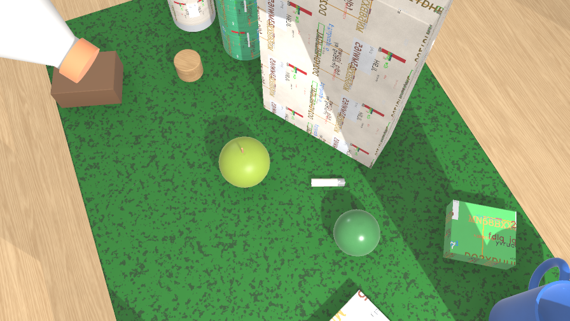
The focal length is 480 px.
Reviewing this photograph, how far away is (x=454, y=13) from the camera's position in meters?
1.53

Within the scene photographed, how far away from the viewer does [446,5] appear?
0.40m

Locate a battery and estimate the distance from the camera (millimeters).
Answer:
(327, 182), 632 millimeters

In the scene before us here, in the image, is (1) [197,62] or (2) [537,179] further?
(2) [537,179]

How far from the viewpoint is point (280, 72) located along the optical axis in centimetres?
58.2

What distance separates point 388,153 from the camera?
66.1 cm

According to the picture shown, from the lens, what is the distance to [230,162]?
1.943ft

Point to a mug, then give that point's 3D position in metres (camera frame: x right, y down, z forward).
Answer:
(528, 300), at (0.247, 0.142, 0.486)

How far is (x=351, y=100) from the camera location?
0.54 meters

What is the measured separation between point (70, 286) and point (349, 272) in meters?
0.85

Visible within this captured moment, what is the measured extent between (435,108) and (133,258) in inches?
18.16

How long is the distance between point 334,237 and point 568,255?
924mm

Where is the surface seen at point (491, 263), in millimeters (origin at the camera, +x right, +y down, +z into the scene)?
(252, 125, 584)

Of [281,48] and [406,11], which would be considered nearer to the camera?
[406,11]

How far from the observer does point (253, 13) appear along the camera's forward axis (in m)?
0.63

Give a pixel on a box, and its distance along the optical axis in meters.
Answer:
(480,234), 0.586 meters

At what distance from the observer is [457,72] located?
143.6 centimetres

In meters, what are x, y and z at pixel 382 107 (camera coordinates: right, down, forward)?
(0.105, -0.057, 0.518)

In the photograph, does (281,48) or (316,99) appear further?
(316,99)

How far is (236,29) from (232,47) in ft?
0.15
